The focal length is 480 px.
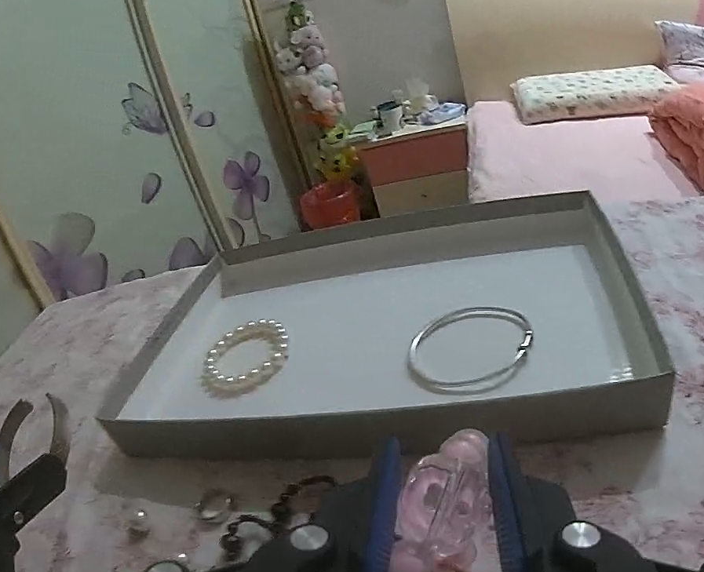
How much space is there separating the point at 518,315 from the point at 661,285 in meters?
0.099

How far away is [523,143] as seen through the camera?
1.458 meters

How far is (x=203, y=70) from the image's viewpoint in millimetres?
1688

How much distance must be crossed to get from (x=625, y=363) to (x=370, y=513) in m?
0.192

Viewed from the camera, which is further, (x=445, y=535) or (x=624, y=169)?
(x=624, y=169)

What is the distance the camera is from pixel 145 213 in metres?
1.397

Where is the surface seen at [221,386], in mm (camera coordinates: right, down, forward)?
(-89, 65, 311)

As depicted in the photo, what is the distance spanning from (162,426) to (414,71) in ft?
7.050

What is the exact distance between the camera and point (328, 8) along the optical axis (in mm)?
2002

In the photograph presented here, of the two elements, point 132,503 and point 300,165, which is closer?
point 132,503

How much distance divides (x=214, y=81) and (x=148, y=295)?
60.64 inches

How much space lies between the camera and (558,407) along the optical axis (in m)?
0.180

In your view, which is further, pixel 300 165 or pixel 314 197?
pixel 300 165

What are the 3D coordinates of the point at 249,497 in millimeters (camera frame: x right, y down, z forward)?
(-56, 105, 227)

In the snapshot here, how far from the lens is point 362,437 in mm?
214

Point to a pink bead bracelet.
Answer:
(447, 506)

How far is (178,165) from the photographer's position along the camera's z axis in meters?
1.560

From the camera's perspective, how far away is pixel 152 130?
4.726 ft
